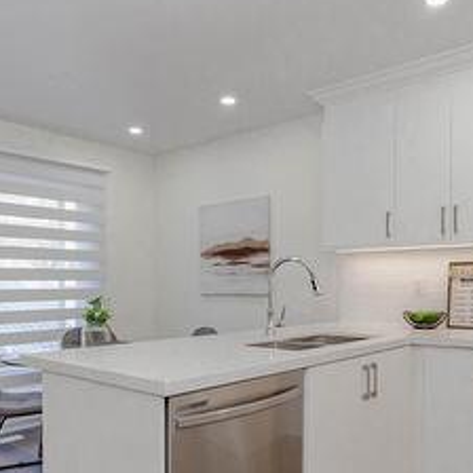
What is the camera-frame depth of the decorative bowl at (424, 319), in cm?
297.3
